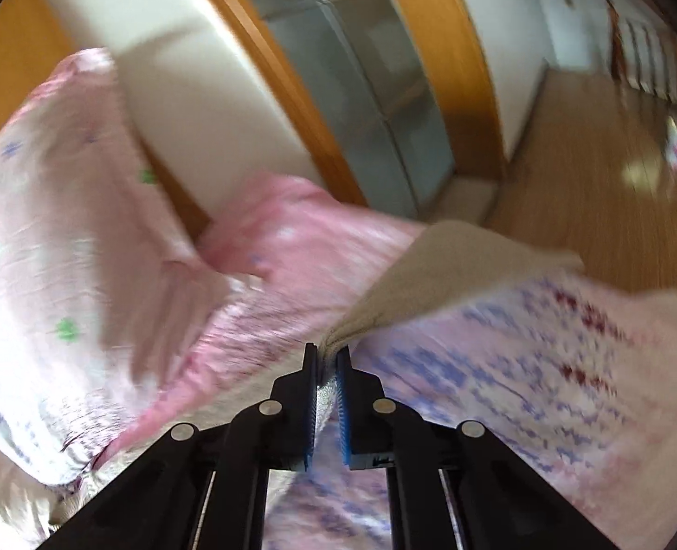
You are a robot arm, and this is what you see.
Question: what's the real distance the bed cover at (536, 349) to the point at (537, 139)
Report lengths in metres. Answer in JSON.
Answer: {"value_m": 1.835}

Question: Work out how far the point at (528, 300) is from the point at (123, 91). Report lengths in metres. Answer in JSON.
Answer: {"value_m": 0.478}

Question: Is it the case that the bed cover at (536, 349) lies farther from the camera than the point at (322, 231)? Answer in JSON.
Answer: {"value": false}

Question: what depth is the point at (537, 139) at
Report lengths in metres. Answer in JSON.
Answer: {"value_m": 1.304}

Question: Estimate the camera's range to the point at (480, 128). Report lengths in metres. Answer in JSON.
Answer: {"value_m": 1.105}

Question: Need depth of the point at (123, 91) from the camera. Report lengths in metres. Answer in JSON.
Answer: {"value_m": 0.228}

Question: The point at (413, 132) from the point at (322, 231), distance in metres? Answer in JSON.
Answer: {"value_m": 1.091}

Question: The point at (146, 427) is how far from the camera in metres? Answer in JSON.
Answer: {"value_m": 0.226}

